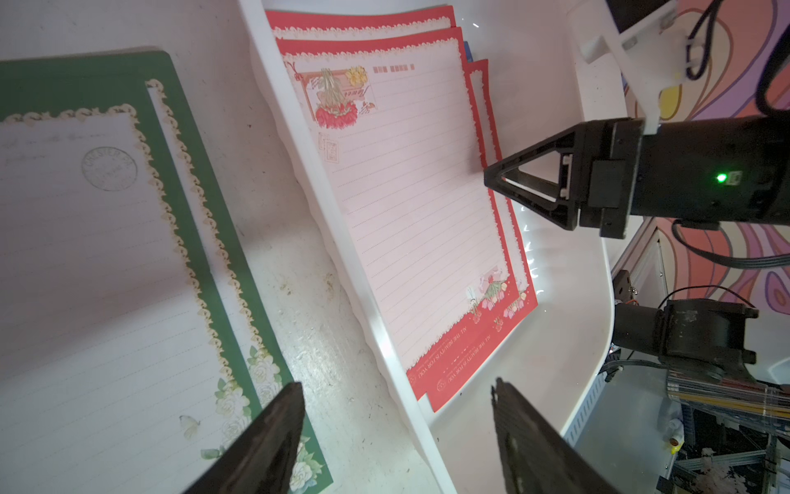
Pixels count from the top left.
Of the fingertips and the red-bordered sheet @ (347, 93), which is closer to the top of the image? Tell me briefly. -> The red-bordered sheet @ (347, 93) is closer to the top edge than the fingertips.
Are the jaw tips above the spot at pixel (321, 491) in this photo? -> Yes.
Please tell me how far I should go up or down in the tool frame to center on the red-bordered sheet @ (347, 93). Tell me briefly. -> The gripper should go 8.8 centimetres up.
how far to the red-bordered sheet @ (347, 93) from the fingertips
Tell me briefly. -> Roughly 18.0 centimetres.
